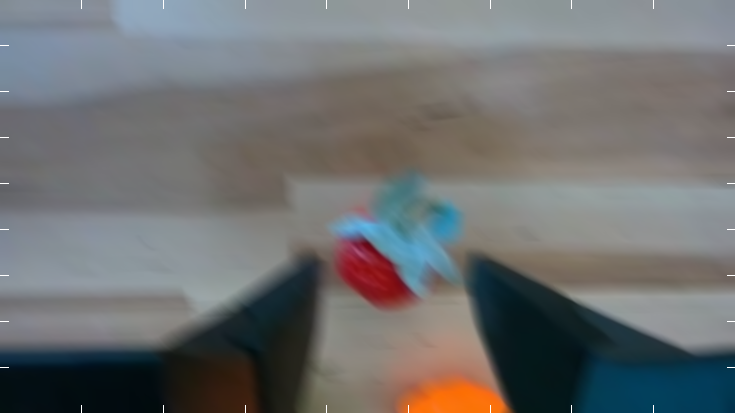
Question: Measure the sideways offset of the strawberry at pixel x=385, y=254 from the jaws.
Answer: Left 0.6 cm

